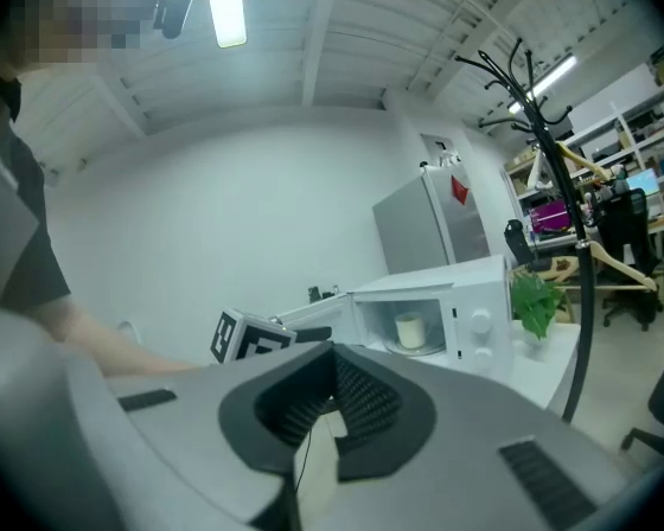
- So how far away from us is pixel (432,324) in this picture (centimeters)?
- ~58.5 centimeters.
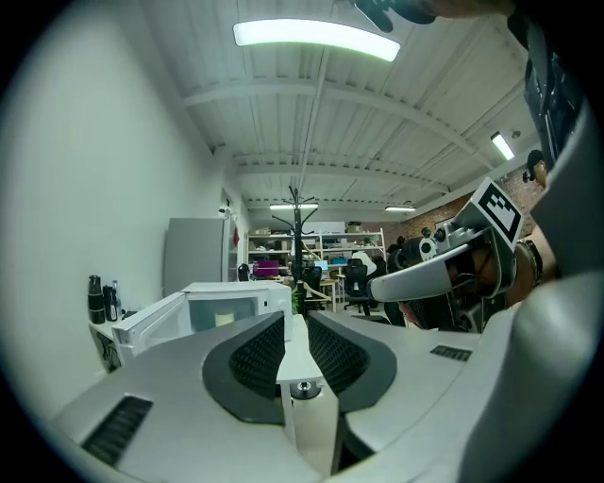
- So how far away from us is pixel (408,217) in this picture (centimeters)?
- ~443.7 centimeters.
